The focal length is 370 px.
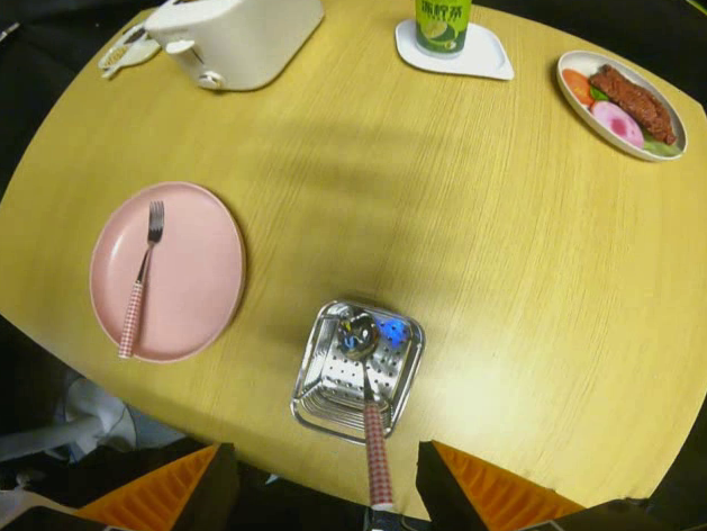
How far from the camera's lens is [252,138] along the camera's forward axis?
0.397 metres

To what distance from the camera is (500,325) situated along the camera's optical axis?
0.318 meters

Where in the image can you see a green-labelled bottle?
(443,0)

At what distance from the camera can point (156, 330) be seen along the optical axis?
0.348m

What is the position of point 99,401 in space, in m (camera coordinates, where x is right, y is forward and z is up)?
(-1.012, 1.114, -0.584)

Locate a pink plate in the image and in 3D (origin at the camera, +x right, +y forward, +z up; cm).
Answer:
(197, 276), at (-16.1, 35.9, -0.9)

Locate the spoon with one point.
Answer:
(371, 422)

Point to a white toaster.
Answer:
(247, 23)

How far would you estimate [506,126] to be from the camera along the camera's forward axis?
0.366m

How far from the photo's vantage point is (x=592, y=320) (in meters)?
0.306

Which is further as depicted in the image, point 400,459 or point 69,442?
point 69,442

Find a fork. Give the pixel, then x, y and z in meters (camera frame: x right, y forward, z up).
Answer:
[141,281], at (-0.230, 0.355, -0.014)

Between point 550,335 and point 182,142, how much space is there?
48.4 centimetres

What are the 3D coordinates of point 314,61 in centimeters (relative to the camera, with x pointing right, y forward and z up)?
(-4.6, 41.9, 31.6)

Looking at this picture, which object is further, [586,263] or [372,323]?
[586,263]

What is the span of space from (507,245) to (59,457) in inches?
81.04

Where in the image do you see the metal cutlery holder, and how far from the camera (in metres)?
(343, 388), 0.306 metres

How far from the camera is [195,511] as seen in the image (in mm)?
77

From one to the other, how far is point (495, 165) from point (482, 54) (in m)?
0.202

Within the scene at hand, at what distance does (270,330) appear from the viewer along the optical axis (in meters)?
0.342

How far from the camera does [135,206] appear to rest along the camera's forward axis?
36.5cm

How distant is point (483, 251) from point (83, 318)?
46.8 centimetres

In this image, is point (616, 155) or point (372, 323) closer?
point (372, 323)
